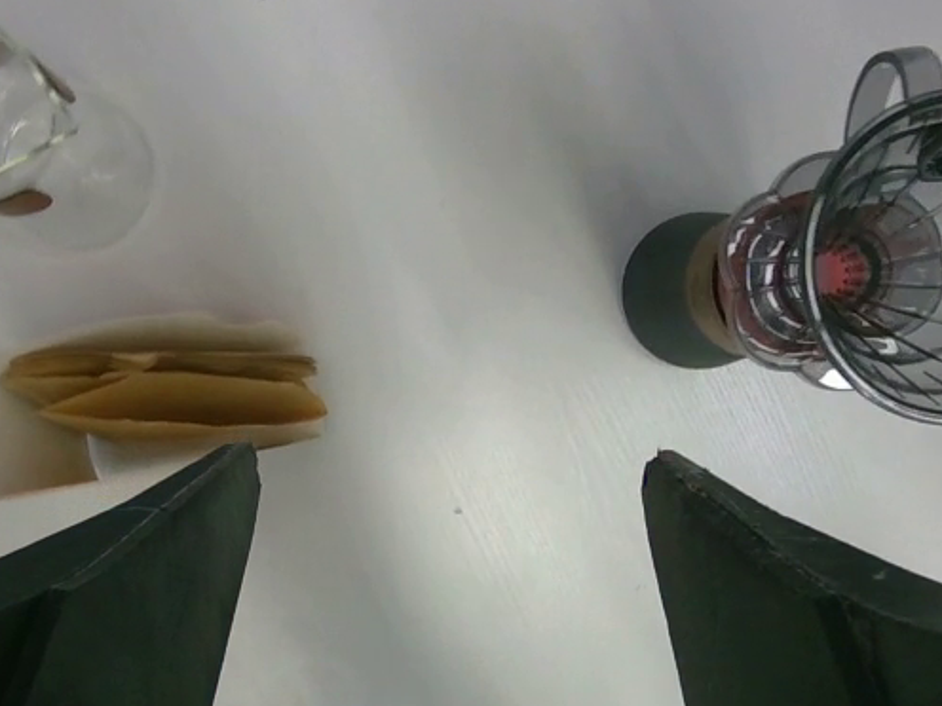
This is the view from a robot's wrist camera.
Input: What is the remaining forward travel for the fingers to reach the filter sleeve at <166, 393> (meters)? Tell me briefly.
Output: The axial distance from the jaws to the filter sleeve at <166, 393> is 0.123 m.
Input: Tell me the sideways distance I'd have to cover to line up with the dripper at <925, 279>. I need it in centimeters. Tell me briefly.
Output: The left/right gap between the gripper fingers and the dripper at <925, 279> measures 18.2 cm right.
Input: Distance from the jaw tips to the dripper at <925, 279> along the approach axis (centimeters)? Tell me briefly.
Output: The axial distance from the jaws to the dripper at <925, 279> is 12.7 cm.
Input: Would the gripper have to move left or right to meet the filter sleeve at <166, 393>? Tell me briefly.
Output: The filter sleeve at <166, 393> lies to the gripper's left.
